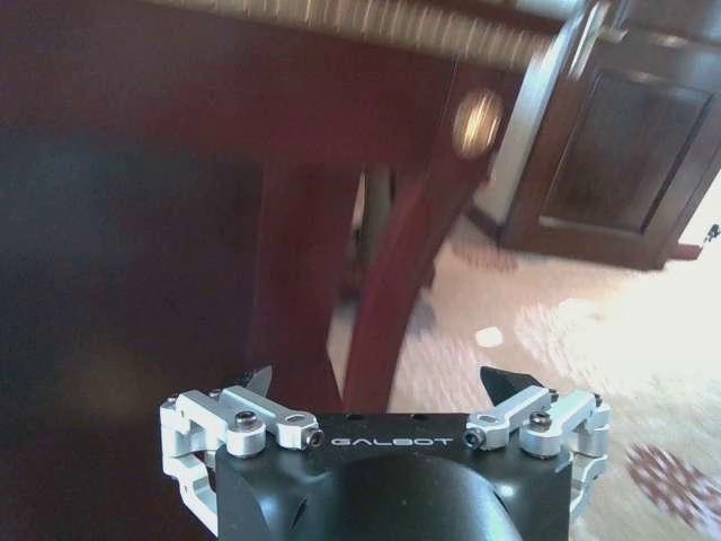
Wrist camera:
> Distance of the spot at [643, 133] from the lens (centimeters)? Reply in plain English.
The camera is 166 cm from the spot at [643, 133].
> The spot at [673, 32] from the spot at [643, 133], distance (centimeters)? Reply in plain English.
Estimated: 34 cm.
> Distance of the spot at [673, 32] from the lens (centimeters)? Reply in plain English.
It's about 150 cm away.
